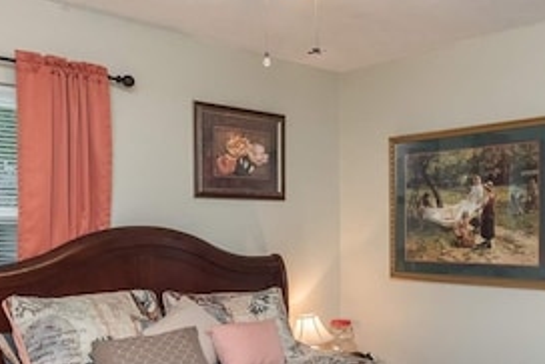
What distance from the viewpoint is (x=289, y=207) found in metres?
4.30

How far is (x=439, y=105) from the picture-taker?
394 cm

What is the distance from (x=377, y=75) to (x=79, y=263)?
2254 millimetres

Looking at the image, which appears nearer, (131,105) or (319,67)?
(131,105)

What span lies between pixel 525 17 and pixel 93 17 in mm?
2222

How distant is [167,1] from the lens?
3.36 meters

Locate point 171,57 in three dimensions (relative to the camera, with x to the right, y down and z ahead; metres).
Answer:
(-0.54, -0.68, 3.85)

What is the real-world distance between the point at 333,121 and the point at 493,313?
179cm

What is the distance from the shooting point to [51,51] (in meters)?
3.45

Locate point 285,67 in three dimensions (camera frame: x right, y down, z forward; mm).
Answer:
(108, -739, 4388)

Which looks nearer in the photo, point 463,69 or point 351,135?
point 463,69

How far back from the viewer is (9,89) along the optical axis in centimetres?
332

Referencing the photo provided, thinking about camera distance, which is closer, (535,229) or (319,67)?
(535,229)

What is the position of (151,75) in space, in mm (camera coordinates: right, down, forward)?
(-631, -565, 3762)

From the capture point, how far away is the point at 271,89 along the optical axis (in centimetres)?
429

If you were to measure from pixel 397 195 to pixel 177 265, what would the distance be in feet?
4.82

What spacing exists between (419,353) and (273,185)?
142 cm

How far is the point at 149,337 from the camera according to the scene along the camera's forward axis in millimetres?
2859

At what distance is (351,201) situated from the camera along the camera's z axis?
4.49 meters

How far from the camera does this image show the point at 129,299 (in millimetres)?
3165

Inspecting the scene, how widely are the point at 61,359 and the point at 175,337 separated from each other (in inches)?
18.0
